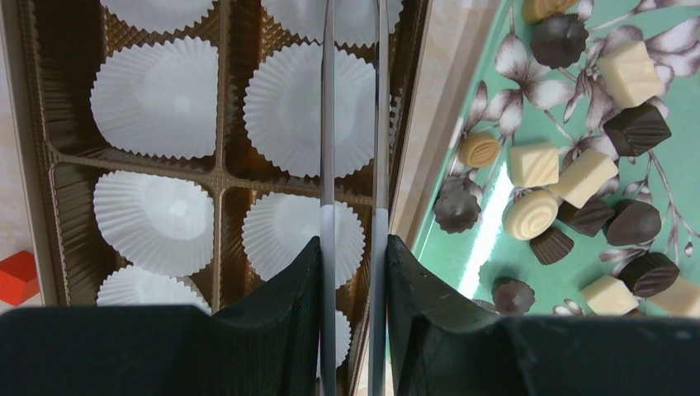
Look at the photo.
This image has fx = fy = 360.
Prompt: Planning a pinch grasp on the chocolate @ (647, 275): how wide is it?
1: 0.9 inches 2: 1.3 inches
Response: 2: 1.3 inches

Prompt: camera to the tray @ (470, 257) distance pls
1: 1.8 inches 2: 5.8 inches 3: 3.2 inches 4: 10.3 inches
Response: 4: 10.3 inches

